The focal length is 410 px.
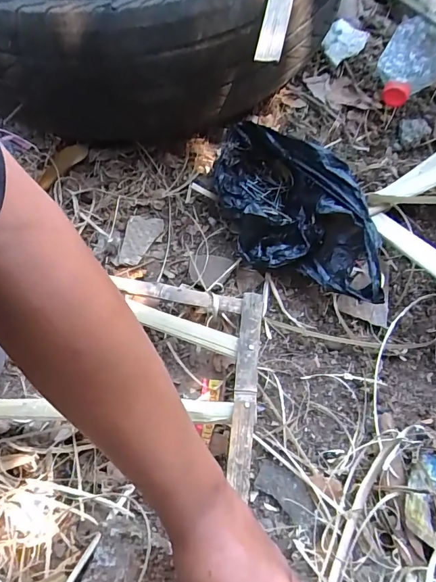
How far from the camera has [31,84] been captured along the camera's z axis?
46.5 centimetres

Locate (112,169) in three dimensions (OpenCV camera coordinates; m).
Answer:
(-0.141, -0.162, 0.547)

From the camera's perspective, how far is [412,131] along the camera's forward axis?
1.838 feet

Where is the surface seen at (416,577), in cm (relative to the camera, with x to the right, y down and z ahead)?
(17.9, 25.9, 36.0)

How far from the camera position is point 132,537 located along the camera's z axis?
337 millimetres

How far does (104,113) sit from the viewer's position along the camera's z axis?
493mm

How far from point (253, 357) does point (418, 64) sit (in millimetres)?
498

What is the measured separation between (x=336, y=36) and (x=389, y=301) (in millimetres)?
425

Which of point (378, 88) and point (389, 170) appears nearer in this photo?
point (389, 170)

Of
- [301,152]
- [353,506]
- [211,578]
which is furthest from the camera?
[301,152]

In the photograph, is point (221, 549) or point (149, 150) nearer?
point (221, 549)

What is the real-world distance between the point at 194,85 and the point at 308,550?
0.491m

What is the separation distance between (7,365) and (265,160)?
40.2cm

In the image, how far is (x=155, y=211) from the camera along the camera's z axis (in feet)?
1.726

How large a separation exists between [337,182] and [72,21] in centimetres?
31.5

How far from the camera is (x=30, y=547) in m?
0.389

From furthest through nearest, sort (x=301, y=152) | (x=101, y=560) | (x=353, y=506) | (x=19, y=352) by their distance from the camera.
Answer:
(x=301, y=152) > (x=353, y=506) > (x=101, y=560) > (x=19, y=352)

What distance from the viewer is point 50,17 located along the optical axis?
390 mm

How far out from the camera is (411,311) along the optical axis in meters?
0.473

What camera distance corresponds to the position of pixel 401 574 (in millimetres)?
358

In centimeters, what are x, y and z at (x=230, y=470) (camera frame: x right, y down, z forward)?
(1.1, 15.9, 35.7)

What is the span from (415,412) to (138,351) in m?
0.328

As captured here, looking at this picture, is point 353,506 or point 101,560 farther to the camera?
point 353,506
